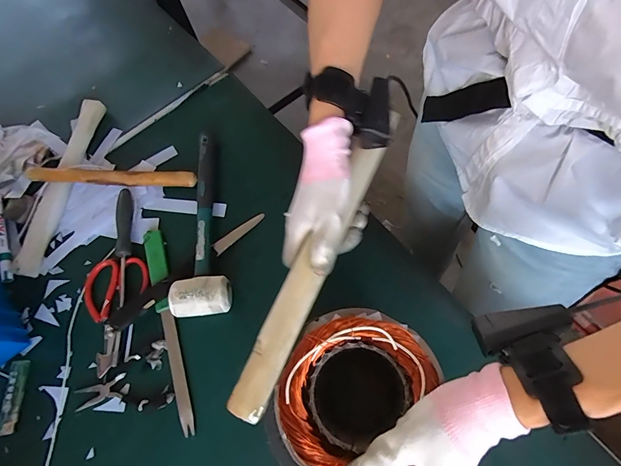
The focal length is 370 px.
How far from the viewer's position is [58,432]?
1.450 feet

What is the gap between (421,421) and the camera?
267mm

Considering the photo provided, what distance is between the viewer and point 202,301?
1.477ft

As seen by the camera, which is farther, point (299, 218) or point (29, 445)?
point (29, 445)

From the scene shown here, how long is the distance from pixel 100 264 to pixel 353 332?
15.39 inches

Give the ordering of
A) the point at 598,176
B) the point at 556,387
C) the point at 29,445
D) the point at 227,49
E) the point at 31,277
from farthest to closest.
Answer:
the point at 227,49 > the point at 31,277 > the point at 29,445 > the point at 598,176 > the point at 556,387

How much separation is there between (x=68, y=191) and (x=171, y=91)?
0.781ft

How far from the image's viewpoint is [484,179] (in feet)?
1.25

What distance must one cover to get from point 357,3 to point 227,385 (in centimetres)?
44.5

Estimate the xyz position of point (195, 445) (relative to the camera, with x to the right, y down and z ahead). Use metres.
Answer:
(-0.135, 0.248, 0.427)

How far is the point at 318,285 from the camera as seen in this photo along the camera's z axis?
1.107ft

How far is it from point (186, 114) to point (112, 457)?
501 mm

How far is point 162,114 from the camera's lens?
620 mm

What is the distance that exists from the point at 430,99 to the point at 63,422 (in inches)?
23.23

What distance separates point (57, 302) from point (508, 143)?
59.1cm

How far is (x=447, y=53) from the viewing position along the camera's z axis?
15.17 inches

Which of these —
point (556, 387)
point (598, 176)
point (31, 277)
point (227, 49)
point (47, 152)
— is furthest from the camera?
point (227, 49)

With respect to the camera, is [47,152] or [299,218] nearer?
[299,218]

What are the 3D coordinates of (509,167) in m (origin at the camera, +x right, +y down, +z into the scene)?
(0.192, -0.064, 0.353)

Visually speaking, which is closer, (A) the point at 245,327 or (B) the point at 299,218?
(B) the point at 299,218

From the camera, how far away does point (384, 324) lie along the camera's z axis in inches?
12.74

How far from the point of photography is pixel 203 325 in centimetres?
46.5

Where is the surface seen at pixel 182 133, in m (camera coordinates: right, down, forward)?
(-0.209, -0.163, 0.600)
